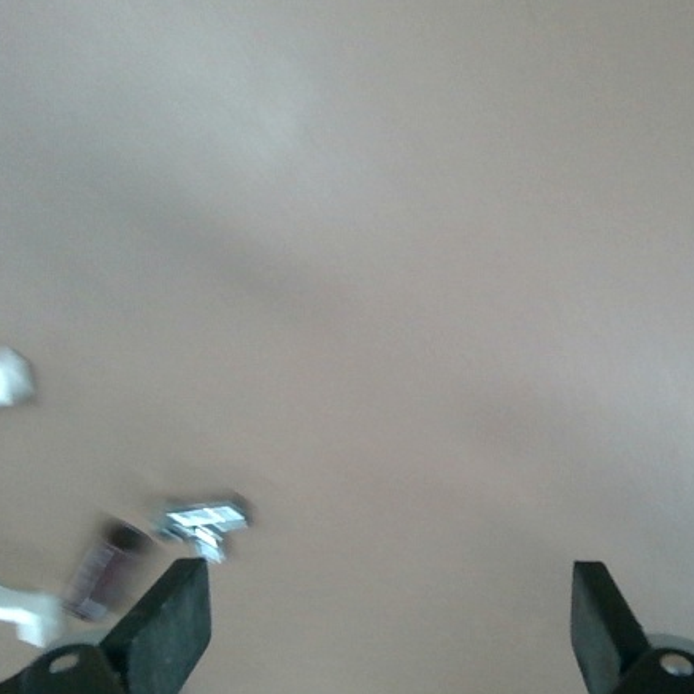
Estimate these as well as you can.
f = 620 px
How much up-down offset separates the white curved clip from the TCP's approach line in the tool frame?
=> up 27 millimeters
how much further does the gripper need to advance to be level with the white curved clip
=> approximately 240 millimeters
If you want to line up with the white curved clip, is it a left or a right move?
=> left
